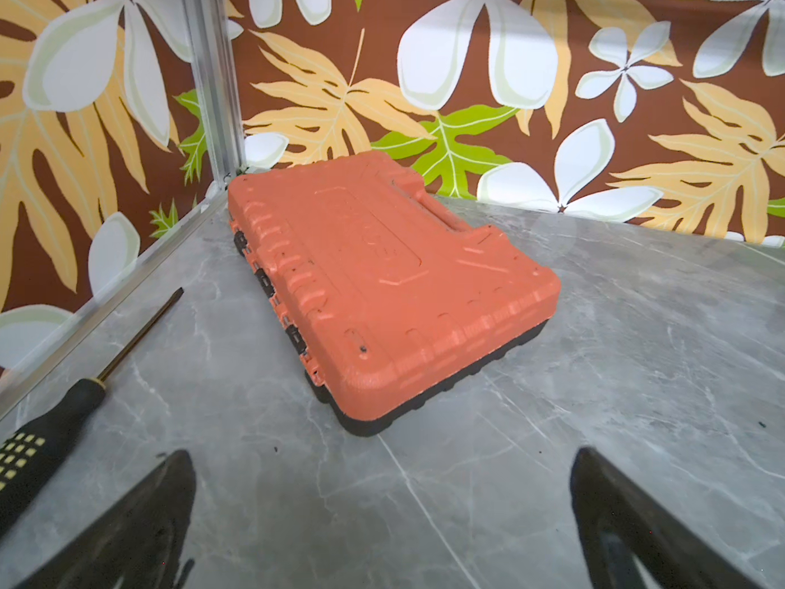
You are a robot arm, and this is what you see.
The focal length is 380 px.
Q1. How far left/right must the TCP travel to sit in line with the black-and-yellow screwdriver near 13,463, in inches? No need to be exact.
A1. Left: 7 in

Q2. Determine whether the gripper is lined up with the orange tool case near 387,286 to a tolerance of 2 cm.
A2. No

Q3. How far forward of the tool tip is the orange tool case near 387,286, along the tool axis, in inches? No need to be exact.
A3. 7 in

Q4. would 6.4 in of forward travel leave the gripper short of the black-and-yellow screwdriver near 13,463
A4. No

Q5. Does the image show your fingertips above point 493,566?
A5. Yes

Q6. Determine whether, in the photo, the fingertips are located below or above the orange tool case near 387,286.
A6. Below

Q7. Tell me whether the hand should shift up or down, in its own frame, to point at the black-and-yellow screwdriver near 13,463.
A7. Down

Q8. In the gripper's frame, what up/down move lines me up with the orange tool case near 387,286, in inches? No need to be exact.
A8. Down: 2 in

